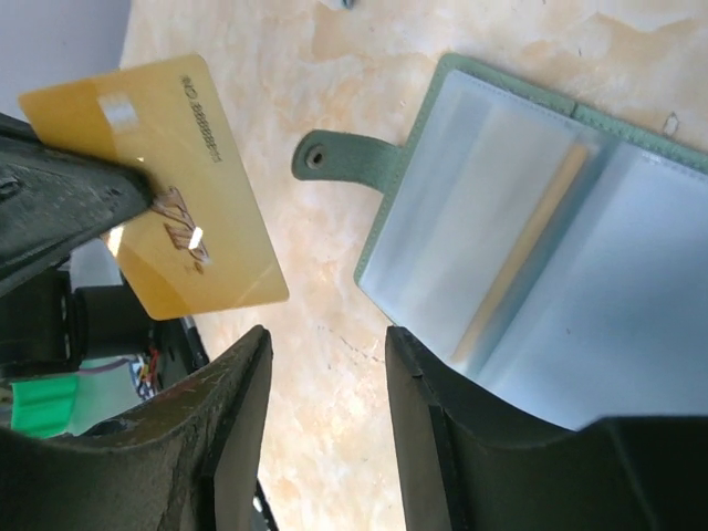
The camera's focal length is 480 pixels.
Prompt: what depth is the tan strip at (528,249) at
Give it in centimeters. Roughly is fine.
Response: About 15 centimeters.

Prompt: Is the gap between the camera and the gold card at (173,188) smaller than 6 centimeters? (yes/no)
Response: No.

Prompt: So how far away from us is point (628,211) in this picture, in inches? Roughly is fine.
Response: About 5 inches.

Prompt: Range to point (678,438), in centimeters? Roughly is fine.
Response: About 3 centimeters.

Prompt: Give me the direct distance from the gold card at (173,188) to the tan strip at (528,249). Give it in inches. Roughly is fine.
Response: About 4 inches.

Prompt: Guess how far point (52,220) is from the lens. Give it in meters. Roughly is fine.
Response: About 0.14 meters.

